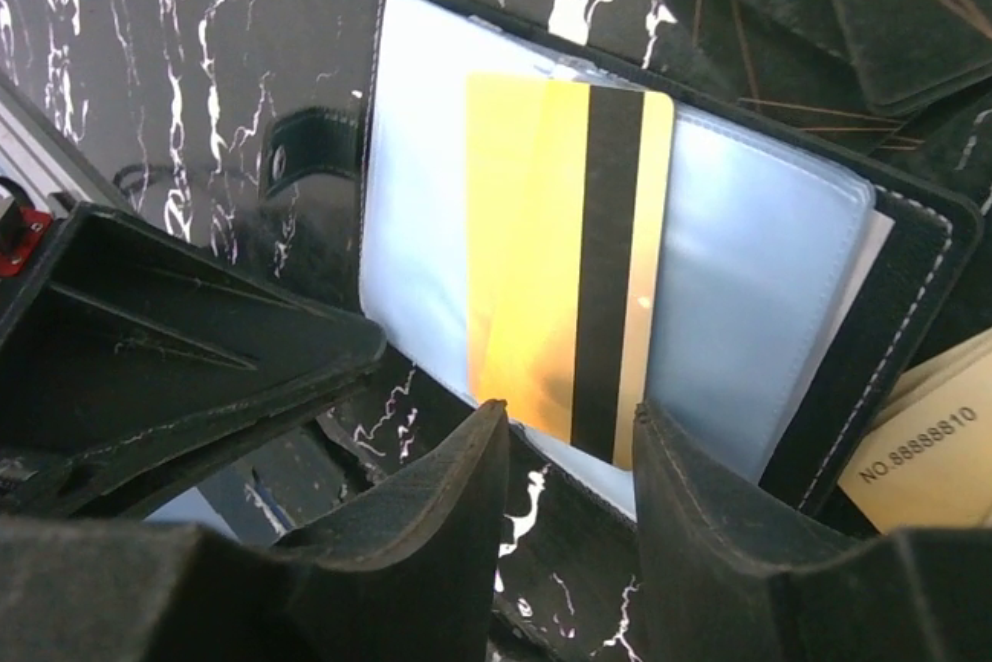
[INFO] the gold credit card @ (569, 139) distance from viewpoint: 13.9 centimeters
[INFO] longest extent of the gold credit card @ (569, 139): 8.4 centimeters
